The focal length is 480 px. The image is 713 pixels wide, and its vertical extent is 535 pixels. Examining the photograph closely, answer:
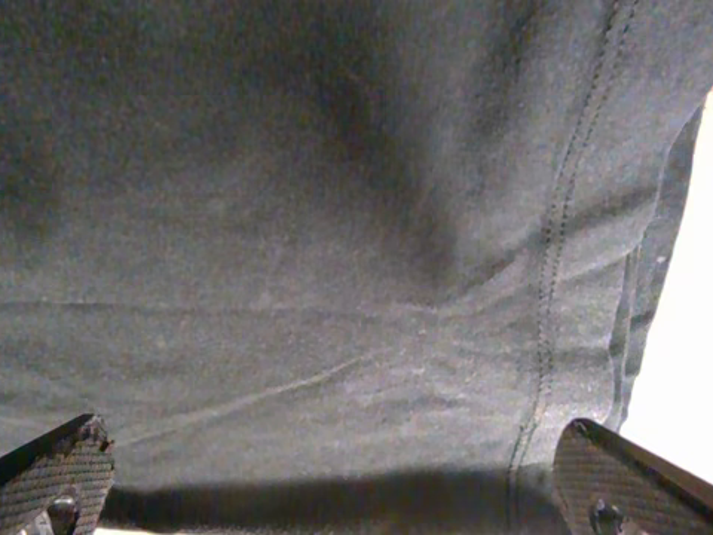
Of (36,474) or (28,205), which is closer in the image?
(36,474)

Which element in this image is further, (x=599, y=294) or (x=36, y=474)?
(x=599, y=294)

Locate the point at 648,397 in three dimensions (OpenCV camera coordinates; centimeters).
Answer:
(9.5, 4.2, 16.1)

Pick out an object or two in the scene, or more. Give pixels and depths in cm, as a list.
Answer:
- flat garment (280,223): 12.8 cm

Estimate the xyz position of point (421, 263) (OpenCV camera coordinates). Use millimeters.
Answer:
(17, -1, 133)

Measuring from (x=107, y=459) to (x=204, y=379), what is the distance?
62 mm

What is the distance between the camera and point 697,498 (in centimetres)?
6.4

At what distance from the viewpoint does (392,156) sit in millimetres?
119

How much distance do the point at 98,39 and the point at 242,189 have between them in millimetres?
47

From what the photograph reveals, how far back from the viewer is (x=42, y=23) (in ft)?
0.344

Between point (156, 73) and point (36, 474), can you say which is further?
point (156, 73)

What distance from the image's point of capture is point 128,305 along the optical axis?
14.1 centimetres

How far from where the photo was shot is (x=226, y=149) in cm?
11.9

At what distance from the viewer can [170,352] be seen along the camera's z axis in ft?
0.491

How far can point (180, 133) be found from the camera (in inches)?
4.59

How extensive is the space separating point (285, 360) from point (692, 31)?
0.128 meters

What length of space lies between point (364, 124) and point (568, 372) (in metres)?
0.099

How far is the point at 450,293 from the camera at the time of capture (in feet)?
0.452
